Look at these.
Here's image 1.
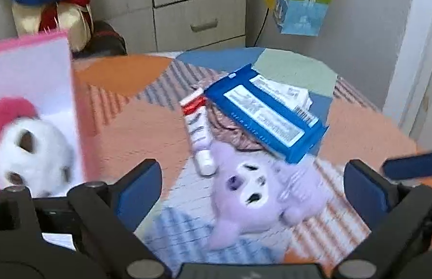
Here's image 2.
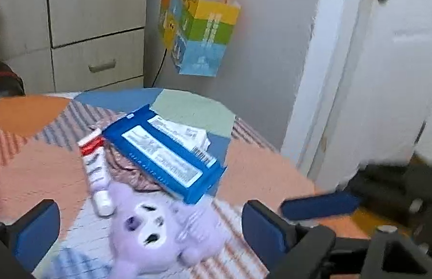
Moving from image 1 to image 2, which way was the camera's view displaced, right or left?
Right.

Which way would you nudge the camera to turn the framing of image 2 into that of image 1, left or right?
Left.

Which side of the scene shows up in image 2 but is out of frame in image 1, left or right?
Right.

